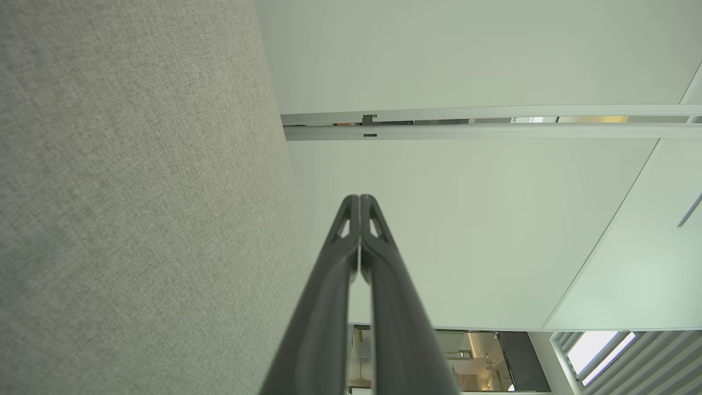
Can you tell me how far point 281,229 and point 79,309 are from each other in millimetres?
248

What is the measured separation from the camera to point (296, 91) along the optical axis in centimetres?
65.3

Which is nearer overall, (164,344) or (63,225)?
(63,225)

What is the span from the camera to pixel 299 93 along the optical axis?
2.152ft

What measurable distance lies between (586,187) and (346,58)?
30.39 inches

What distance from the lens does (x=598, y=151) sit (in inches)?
27.35

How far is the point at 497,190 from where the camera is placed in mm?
782

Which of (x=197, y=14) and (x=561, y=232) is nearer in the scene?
(x=197, y=14)

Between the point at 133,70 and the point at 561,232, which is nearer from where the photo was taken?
the point at 133,70

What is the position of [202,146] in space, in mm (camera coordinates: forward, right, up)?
(213, -120, 33)

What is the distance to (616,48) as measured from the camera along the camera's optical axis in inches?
21.80

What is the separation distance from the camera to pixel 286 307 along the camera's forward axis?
377mm

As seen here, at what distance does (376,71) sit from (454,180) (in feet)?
1.25

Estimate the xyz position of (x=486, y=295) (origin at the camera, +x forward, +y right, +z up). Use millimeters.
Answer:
(1071, 548, -441)

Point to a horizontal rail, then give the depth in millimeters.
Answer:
[493,128], 679 millimeters

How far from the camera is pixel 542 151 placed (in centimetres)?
70.5

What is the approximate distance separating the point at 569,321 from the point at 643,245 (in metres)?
0.50

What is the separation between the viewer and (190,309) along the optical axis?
0.646 ft
